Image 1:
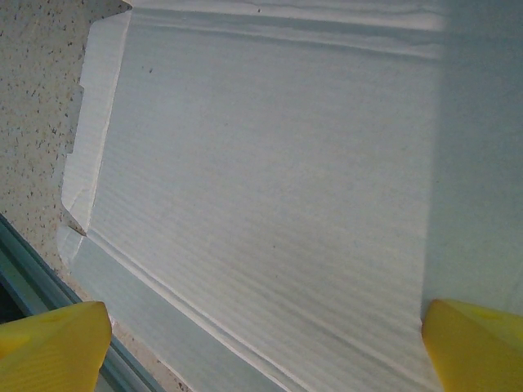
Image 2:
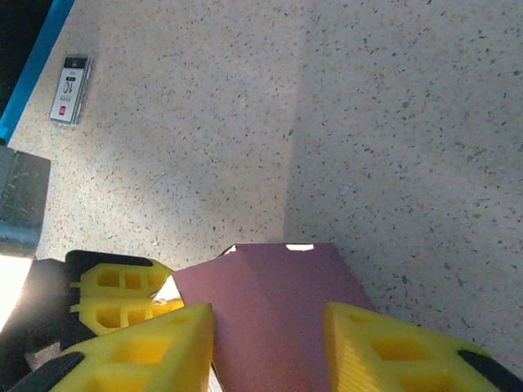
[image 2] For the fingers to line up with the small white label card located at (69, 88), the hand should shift twenty-four centimetres left.
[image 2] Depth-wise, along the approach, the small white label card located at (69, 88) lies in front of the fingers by thirty-four centimetres.
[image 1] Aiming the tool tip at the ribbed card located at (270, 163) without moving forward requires zero centimetres right and three centimetres up.
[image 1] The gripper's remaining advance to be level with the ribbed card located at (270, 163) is five centimetres.
